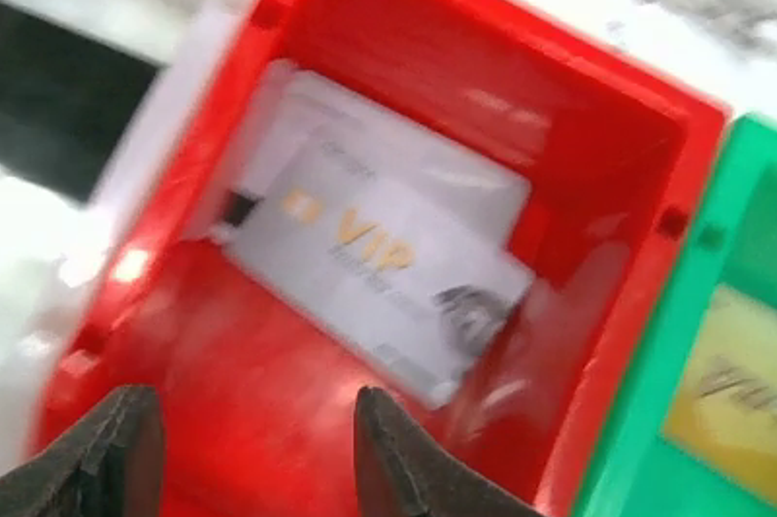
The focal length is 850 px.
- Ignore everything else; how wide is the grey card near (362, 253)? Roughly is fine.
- 5 centimeters
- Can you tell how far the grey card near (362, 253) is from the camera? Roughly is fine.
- 27 centimeters
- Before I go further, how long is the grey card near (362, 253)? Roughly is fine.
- 9 centimeters
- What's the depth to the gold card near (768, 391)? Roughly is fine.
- 28 centimeters
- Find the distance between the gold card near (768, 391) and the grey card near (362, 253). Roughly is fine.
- 14 centimeters
